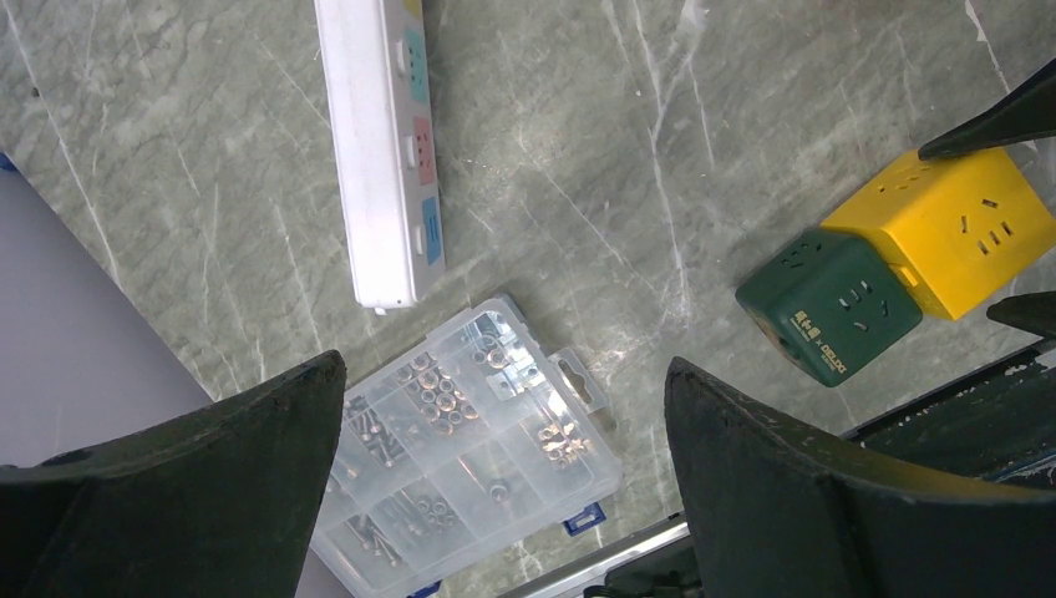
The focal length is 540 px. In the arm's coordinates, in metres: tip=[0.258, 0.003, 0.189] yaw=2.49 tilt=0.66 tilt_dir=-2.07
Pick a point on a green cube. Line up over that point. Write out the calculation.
Green cube: at (826, 299)
Where the gripper would land: (552, 260)
Offset right in the image ≈ 0.135 m
Offset up in the image ≈ -0.006 m
Image right, in the arm's axes = (cos(yaw), sin(yaw)) = (cos(2.49), sin(2.49)) = (-0.795, 0.606)
Image up, in the arm's axes = (-sin(yaw), cos(yaw)) = (-0.606, -0.795)
Move = offset right * image right + offset up * image up = 0.135 * (-0.795, 0.606) + (-0.006) * (-0.606, -0.795) = (-0.104, 0.087) m
Goal = tip + move = (0.258, 0.003) + (-0.104, 0.087) = (0.154, 0.090) m
Distance to move = sqrt((-0.104)^2 + 0.087^2) = 0.136 m
Lined up before the move (within 0.02 m)? 0.136 >= 0.02, so no
